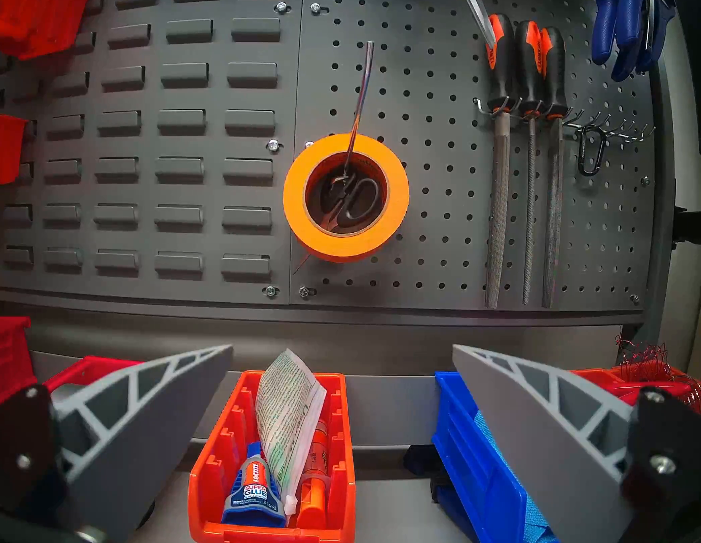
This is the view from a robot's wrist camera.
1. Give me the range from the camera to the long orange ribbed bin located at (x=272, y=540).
0.183 metres
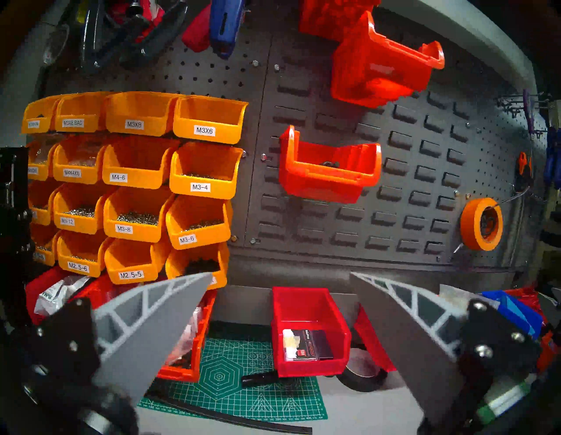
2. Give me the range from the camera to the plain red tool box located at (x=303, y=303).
0.394 metres
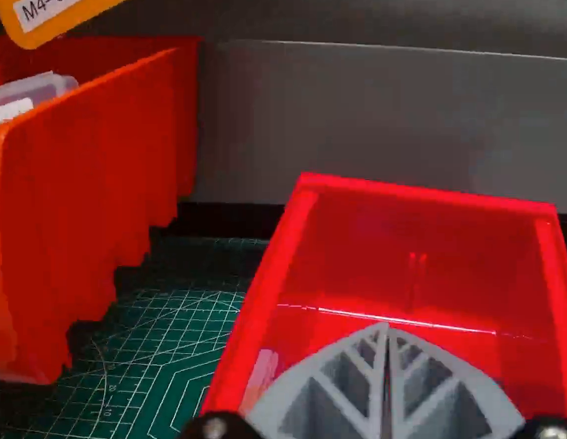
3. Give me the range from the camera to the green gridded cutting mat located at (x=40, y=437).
0.218 metres
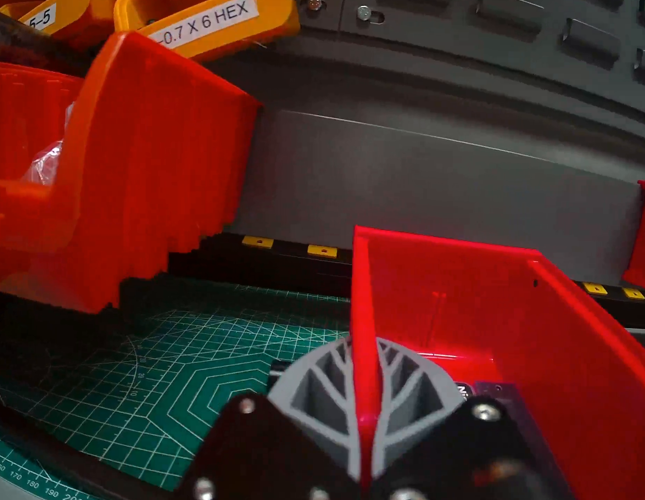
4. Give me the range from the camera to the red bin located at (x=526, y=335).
0.166 metres
